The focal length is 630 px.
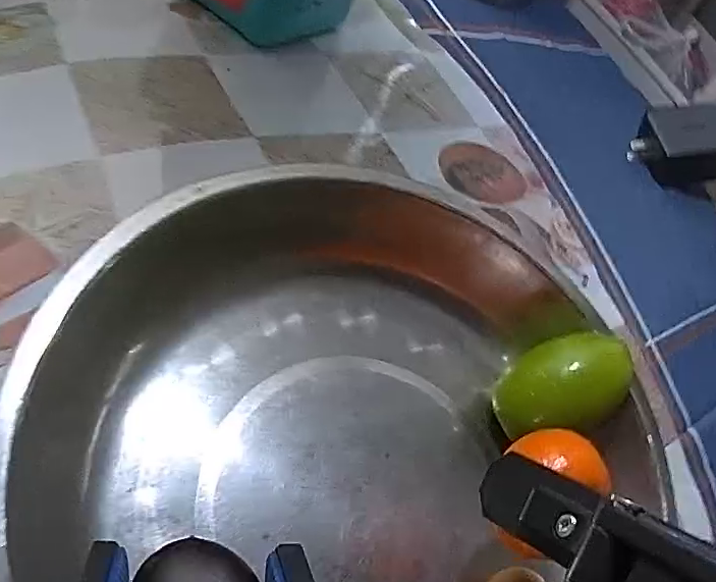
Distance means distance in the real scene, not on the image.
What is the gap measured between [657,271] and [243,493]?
0.909 ft

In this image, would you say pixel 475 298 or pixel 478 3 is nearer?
pixel 475 298

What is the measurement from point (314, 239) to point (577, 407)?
0.368 feet

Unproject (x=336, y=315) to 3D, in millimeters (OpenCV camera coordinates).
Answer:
(-8, 9, 230)

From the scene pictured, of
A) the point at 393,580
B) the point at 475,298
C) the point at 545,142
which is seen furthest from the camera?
the point at 545,142

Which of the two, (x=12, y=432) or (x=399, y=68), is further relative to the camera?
(x=399, y=68)

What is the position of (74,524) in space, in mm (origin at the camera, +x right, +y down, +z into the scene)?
(-77, 64, 151)

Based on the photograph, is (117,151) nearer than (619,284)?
Yes

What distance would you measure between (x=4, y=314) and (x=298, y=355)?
0.333ft

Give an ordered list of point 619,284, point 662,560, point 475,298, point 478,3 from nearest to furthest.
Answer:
point 662,560 < point 475,298 < point 619,284 < point 478,3

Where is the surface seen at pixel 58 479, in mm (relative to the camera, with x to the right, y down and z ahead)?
(-80, 51, 149)

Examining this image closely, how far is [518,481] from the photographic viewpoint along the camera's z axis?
15.0 centimetres

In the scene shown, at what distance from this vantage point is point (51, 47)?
252mm

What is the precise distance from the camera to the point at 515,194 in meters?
0.314

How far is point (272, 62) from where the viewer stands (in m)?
0.300

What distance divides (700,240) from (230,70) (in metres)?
0.323

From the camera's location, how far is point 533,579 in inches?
7.28

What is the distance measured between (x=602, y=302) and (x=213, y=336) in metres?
0.198

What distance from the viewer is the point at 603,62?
0.477m

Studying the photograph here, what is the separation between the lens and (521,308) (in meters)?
0.247

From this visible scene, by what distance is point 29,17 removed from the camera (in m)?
0.260

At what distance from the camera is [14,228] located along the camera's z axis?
198 millimetres

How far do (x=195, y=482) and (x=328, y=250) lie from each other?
9.8cm
